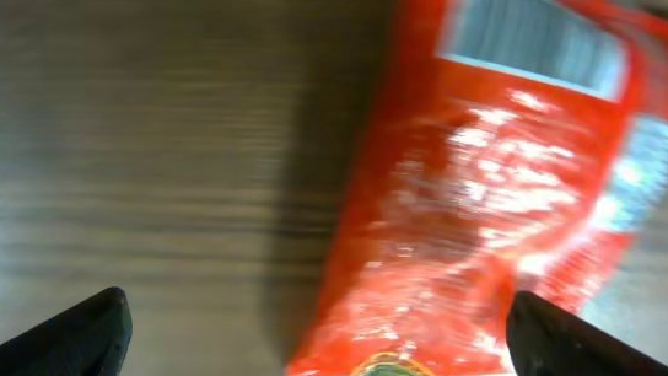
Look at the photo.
Prompt: In the picture, is moving to the white barcode label near (529, 37) from the centre a move towards or away from the left edge?
Response: Away from

Prompt: In image coordinates where y increases downward, which object has the bigger y value: the white barcode label near (529, 37) or the orange snack packet near (505, 178)?
Response: The orange snack packet

Prompt: Which half of the photo would you search to find the orange snack packet near (505, 178), right or left?
Response: Right

Prompt: Which edge of the image, left or right, is the gripper closer to than the white barcode label near (529, 37) is?
Response: Left

